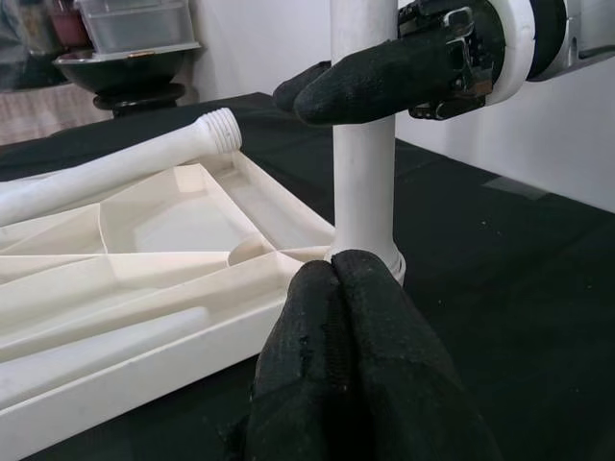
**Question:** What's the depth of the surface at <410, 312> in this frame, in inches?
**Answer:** About 2.8 inches.

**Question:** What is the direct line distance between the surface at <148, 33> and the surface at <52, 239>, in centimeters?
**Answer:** About 76.4 centimeters.

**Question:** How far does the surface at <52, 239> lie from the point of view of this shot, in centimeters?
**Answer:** About 33.3 centimeters.

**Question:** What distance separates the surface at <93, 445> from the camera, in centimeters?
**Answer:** About 19.9 centimeters.

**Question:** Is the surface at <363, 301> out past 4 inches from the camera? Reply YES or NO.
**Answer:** NO.

